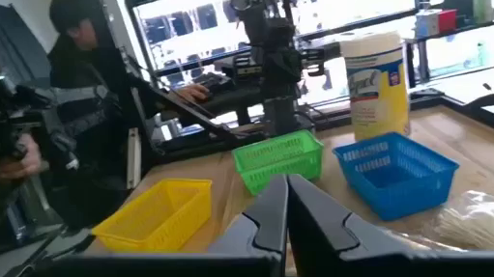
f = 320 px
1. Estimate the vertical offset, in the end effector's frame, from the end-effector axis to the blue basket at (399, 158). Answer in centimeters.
down 16.2 centimetres
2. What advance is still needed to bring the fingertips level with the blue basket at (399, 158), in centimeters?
36.0 centimetres
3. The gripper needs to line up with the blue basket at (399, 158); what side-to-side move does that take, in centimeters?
right 21.2 centimetres
